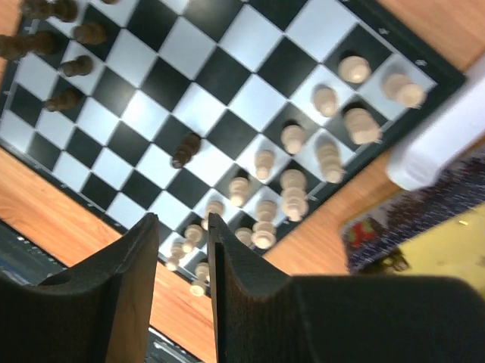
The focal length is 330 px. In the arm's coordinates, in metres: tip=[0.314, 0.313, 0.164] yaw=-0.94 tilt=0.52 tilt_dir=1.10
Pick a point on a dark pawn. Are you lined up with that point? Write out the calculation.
Dark pawn: at (188, 147)
Going straight down, the gripper lands at: (227, 144)
Gap right in the picture: about -0.027 m
Gap up in the picture: about 0.001 m
Picture right, in the arm's axes = (cos(yaw), sin(yaw)) = (cos(-0.94), sin(-0.94)) = (0.590, -0.808)
Picture up, in the arm's axes = (-sin(yaw), cos(yaw)) = (0.808, 0.590)
Move = gap right * picture right + gap up * picture up = -0.027 * (0.590, -0.808) + 0.001 * (0.808, 0.590) = (-0.015, 0.022) m
New position = tip + move = (0.314, 0.313) + (-0.015, 0.022) = (0.299, 0.335) m
Length of the move = sqrt((-0.015)^2 + 0.022^2) = 0.027 m
Lined up (within 0.02 m)? 0.027 >= 0.02, so no
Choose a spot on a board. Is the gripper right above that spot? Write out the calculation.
Board: at (213, 67)
Going straight down, the gripper lands at: (227, 144)
Gap right in the picture: about -0.012 m
Gap up in the picture: about 0.058 m
Picture right, in the arm's axes = (cos(yaw), sin(yaw)) = (cos(-0.94), sin(-0.94)) = (0.590, -0.808)
Picture up, in the arm's axes = (-sin(yaw), cos(yaw)) = (0.808, 0.590)
Move = gap right * picture right + gap up * picture up = -0.012 * (0.590, -0.808) + 0.058 * (0.808, 0.590) = (0.040, 0.044) m
New position = tip + move = (0.314, 0.313) + (0.040, 0.044) = (0.354, 0.357) m
Length of the move = sqrt(0.040^2 + 0.044^2) = 0.059 m
Lined up (within 0.02 m)? 0.059 >= 0.02, so no
